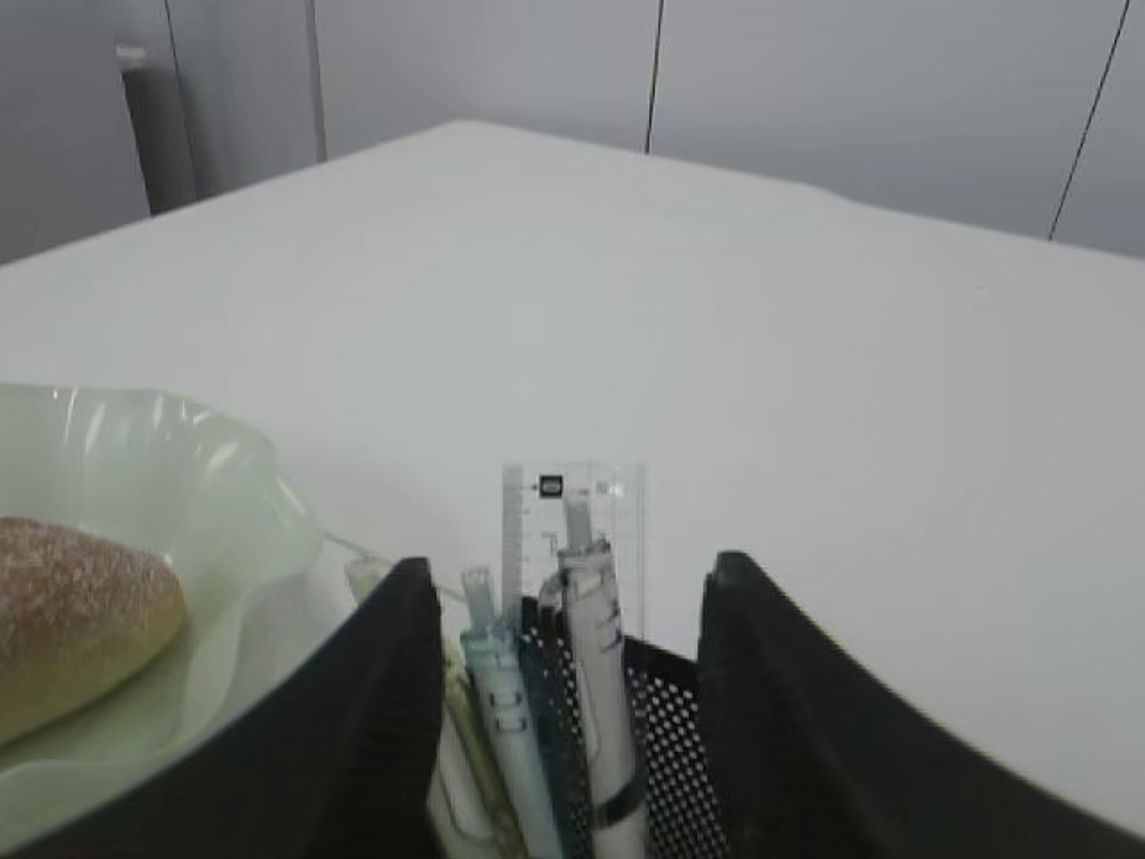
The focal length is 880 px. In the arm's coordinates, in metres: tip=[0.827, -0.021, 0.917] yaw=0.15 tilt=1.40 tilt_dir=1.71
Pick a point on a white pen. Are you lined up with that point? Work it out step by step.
White pen: at (600, 688)
Where the gripper would land, going straight down: (543, 825)
Error right in the picture ≈ 0.009 m
Error up in the picture ≈ 0.018 m
Picture right, in the arm's axes = (cos(yaw), sin(yaw)) = (cos(0.15), sin(0.15)) = (0.989, 0.149)
Picture up, in the arm's axes = (-sin(yaw), cos(yaw)) = (-0.149, 0.989)
Move = error right · picture right + error up · picture up = 0.009 · (0.989, 0.149) + 0.018 · (-0.149, 0.989) = (0.006, 0.019) m
New position = tip + move = (0.827, -0.021) + (0.006, 0.019) = (0.833, -0.002) m
Length of the move = √(0.006² + 0.019²) = 0.01992 m
Lined up (within 0.02 m)? 0.01992 < 0.02, so yes
